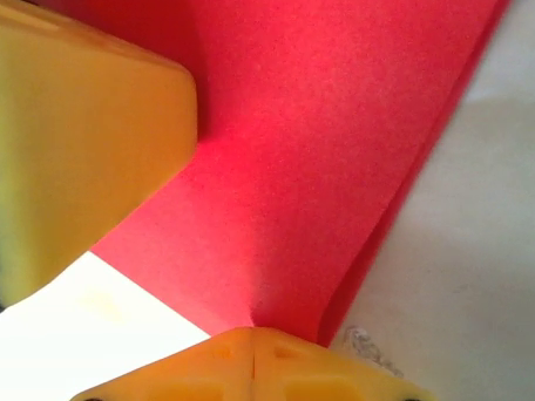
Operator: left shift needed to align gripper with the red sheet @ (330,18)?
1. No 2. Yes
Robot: 1.
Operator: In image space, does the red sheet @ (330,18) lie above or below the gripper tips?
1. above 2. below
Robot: 1.
